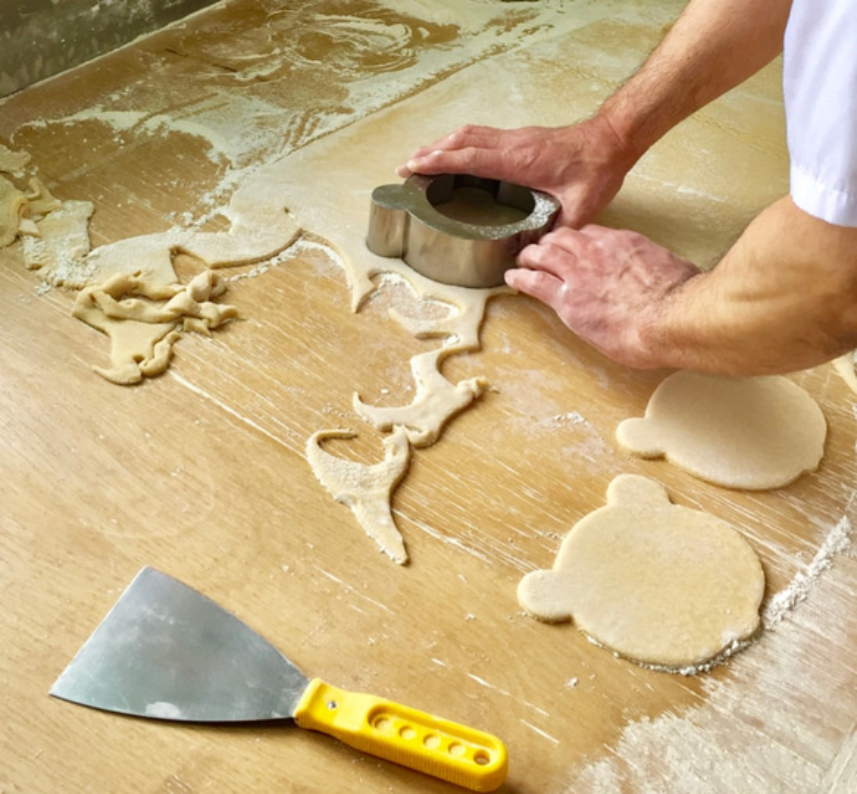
real distance the surface at (37, 550) to the metal cookie cutter located at (450, 235) (centimeters) ... 33.1
distance from camera to the cut dough shape located at (653, 581) (centimeters) ... 71.6
closer: the metal cookie cutter located at (450, 235) or the putty knife located at (253, 682) ... putty knife
